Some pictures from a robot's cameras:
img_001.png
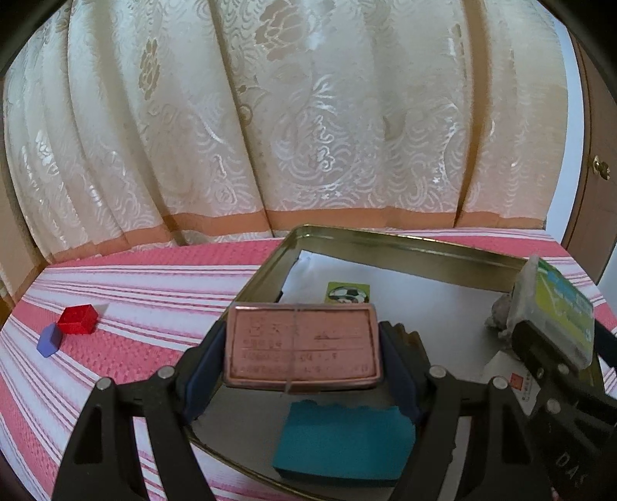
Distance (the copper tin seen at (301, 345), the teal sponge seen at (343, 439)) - 5.1cm
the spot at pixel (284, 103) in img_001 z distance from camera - 21.2cm
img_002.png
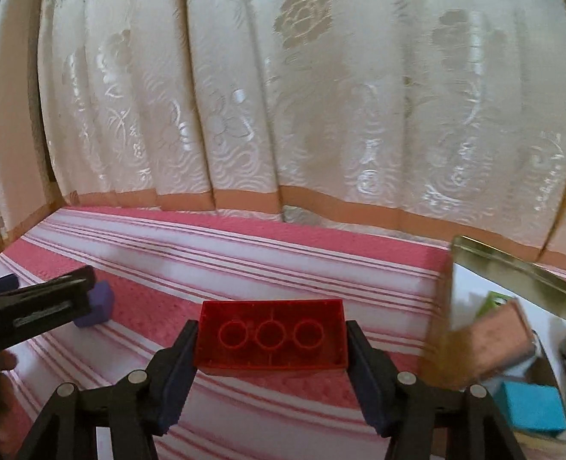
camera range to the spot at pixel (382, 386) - 6.5cm
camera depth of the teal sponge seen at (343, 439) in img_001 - 8.5cm
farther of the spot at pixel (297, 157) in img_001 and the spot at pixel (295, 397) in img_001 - The spot at pixel (297, 157) in img_001
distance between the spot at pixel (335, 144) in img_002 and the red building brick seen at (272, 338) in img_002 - 24.7cm
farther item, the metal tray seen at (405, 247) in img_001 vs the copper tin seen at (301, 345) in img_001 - The metal tray
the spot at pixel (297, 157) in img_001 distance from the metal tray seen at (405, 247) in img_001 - 15.4cm
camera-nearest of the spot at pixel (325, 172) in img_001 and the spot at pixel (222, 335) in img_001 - The spot at pixel (222, 335) in img_001
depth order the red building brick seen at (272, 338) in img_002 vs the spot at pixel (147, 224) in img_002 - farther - The spot at pixel (147, 224) in img_002
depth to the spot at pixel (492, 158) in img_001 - 21.0cm
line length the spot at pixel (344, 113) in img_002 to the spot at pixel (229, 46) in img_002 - 14.4cm
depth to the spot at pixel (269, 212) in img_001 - 30.2cm
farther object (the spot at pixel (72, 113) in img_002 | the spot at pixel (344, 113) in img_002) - The spot at pixel (72, 113) in img_002
